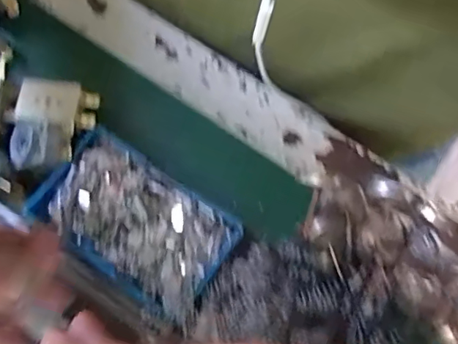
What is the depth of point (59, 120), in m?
0.322
